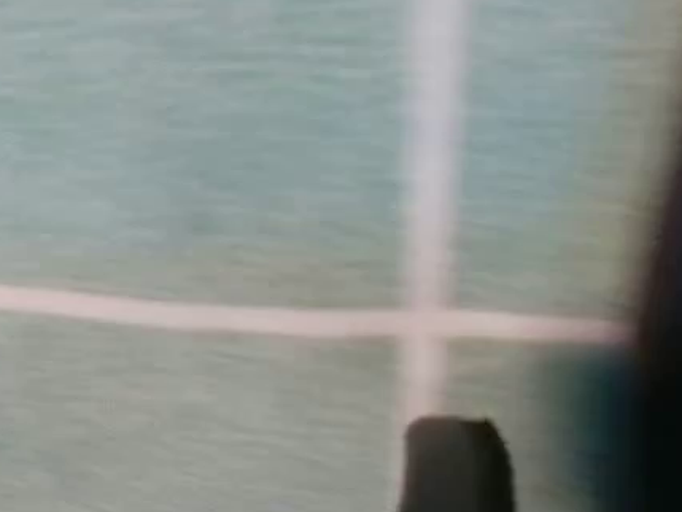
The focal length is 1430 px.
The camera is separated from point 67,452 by 14.2 cm.
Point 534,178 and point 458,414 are 2.6 cm apart.
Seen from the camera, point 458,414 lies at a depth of 13.7 cm.
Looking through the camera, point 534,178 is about 12.3 cm away.
